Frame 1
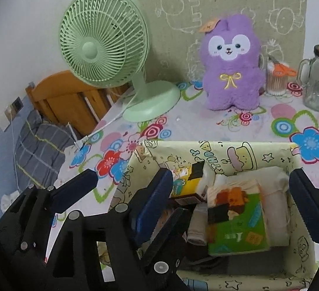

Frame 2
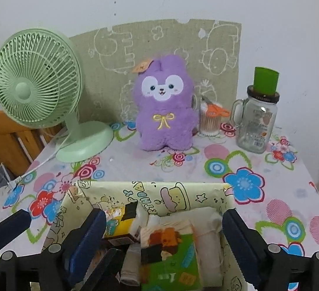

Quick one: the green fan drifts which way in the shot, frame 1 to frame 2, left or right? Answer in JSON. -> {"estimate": "left"}
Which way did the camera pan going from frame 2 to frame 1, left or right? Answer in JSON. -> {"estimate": "left"}
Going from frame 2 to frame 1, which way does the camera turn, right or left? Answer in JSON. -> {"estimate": "left"}
